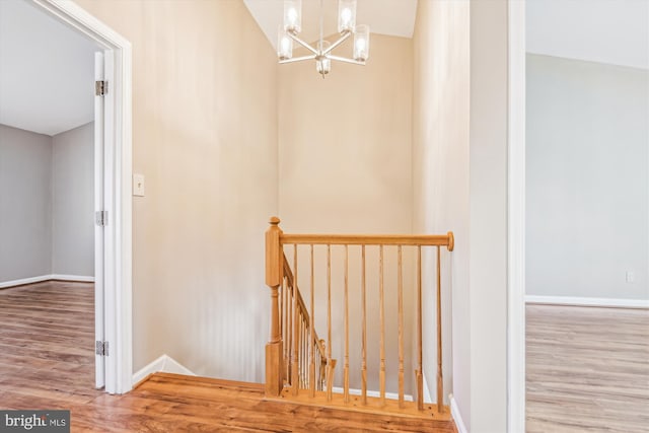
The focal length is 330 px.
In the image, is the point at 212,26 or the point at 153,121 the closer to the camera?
the point at 153,121

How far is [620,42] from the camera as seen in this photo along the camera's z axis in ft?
12.0

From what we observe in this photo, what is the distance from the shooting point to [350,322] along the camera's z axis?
4852mm

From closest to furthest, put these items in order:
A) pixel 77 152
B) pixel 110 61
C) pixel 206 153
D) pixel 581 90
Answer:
pixel 110 61, pixel 206 153, pixel 581 90, pixel 77 152

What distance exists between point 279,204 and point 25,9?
3.17 metres

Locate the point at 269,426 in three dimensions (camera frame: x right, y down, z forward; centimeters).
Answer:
(-27, 102, 159)

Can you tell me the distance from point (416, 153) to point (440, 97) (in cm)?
173

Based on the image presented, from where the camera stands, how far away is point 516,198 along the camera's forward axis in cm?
140

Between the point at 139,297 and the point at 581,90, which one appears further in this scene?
the point at 581,90

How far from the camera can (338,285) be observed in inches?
186

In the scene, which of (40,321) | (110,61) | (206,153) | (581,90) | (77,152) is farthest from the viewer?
(77,152)

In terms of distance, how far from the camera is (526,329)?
312 cm

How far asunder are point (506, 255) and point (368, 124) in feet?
11.6

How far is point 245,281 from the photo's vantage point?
141 inches

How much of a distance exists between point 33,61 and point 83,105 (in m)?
1.43

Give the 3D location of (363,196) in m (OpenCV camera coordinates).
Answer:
(0.55, -0.29, 4.63)

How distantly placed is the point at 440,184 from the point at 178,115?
1908 millimetres

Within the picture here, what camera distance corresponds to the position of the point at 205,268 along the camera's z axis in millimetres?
2725

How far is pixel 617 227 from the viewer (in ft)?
13.1

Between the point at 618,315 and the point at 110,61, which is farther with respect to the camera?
the point at 618,315

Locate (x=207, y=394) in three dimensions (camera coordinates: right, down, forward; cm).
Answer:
(-66, 101, 185)

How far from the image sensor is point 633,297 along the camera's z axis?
3.93 metres

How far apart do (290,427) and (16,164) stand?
237 inches
